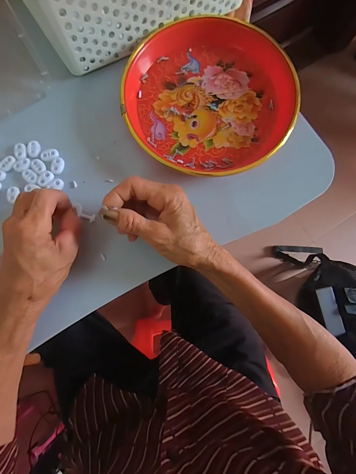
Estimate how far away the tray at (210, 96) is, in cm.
31.4
